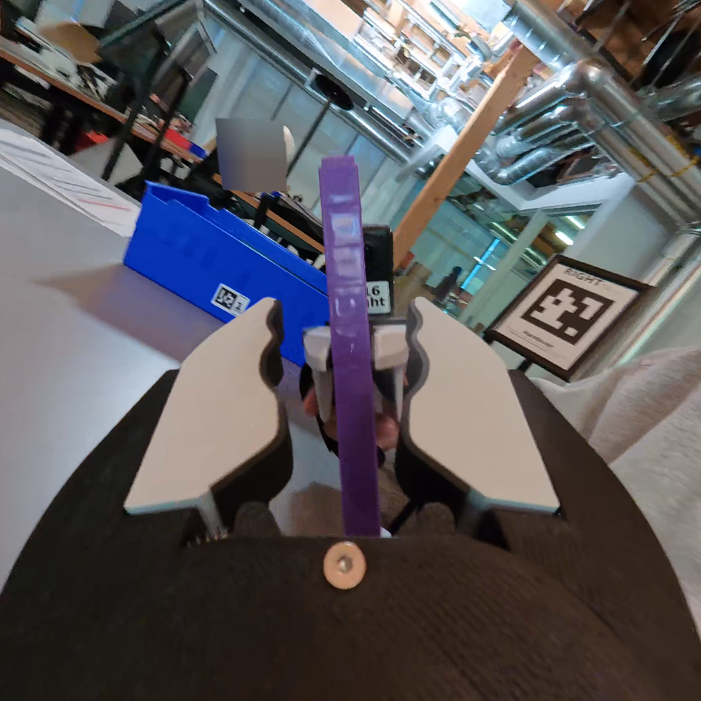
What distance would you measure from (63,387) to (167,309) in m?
0.183

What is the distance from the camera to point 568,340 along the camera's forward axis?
0.856 m

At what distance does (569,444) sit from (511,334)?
3.084 feet

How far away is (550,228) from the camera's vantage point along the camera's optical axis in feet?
13.957

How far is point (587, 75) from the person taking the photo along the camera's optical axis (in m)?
1.976

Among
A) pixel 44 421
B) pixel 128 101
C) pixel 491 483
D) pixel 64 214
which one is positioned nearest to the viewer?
pixel 491 483

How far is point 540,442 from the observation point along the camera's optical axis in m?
0.074

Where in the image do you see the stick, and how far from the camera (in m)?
(351, 406), 0.164 m

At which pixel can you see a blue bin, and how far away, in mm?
(203, 252), 410 mm

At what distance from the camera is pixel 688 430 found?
0.947 ft

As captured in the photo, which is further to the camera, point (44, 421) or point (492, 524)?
point (44, 421)

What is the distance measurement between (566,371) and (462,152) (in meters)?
2.569

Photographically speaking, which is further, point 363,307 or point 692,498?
point 692,498

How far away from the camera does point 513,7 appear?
205.0 centimetres

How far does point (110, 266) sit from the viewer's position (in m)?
0.396

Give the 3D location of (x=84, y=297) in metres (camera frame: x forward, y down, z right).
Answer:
(0.314, -0.049, -0.240)

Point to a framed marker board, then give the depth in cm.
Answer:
(566,310), 89.0 cm

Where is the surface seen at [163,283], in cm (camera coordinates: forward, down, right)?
(42.7, -8.5, -23.1)

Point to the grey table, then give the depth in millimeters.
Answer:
[22, 360], 219 millimeters

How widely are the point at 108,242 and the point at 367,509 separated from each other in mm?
475

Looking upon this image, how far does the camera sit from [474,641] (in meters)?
0.046
